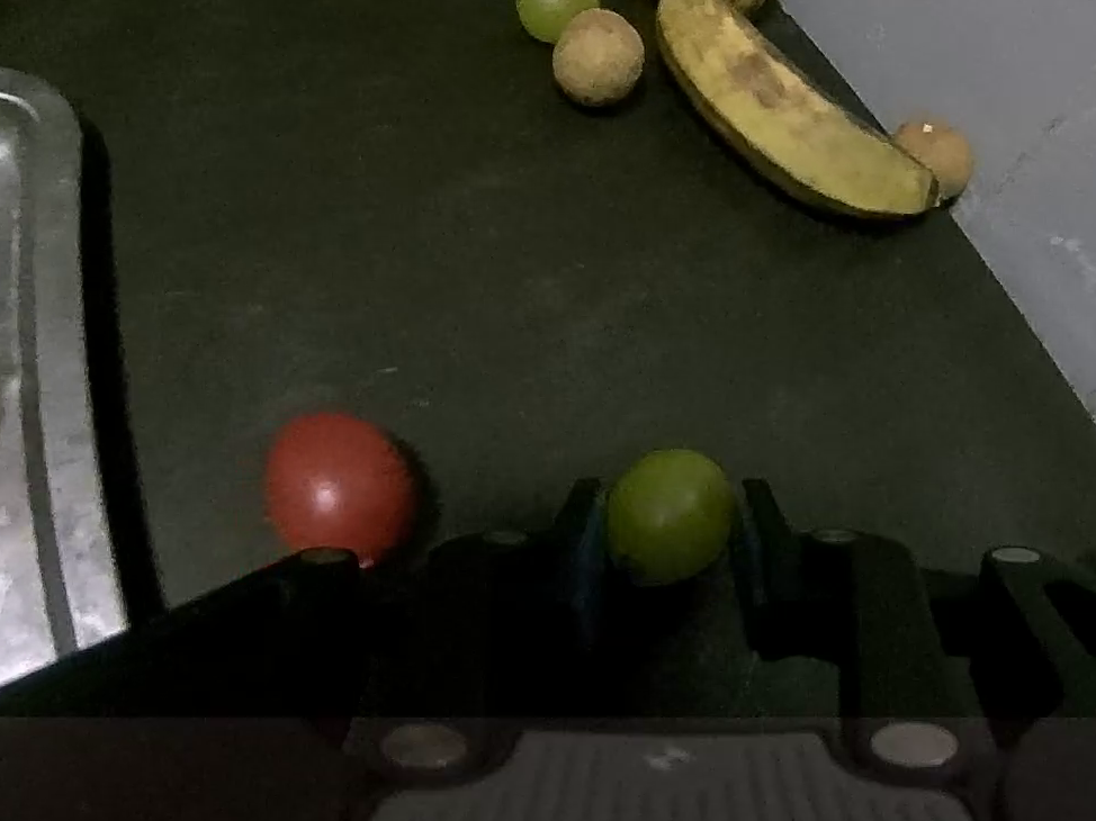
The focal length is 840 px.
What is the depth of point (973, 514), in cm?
20.9
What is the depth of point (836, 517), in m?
0.20
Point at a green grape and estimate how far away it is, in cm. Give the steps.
Pixel: (668, 513)
Edges: (653, 452), (685, 581)
Size in the image = sqrt((685 - 653)^2 + (581 - 452)^2) = 133 px
True size ≈ 2.4 cm
Depth = focal length * true size / size in the image = 840 * 2.4 / 133 = 15.2 cm
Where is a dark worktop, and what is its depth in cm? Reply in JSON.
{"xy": [347, 105], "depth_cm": 21.7}
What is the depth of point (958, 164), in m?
0.25
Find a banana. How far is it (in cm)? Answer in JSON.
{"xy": [796, 111], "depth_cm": 23.0}
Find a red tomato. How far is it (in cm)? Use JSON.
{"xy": [338, 503], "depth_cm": 13.8}
